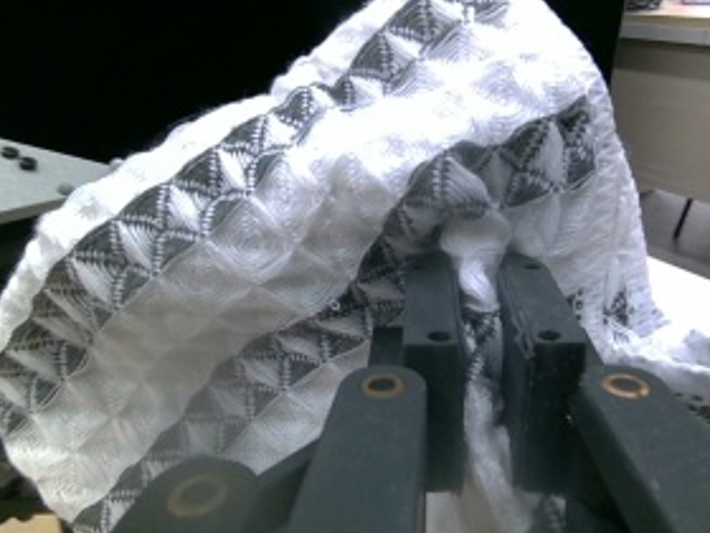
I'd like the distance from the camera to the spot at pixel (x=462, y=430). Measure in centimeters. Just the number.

7.9

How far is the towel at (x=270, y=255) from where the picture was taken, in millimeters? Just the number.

100

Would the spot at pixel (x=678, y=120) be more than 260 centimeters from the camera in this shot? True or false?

False

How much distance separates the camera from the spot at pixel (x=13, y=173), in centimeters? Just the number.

16.7

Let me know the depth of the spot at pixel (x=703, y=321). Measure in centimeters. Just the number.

42.2

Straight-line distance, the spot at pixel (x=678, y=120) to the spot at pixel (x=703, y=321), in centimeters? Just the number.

139.9

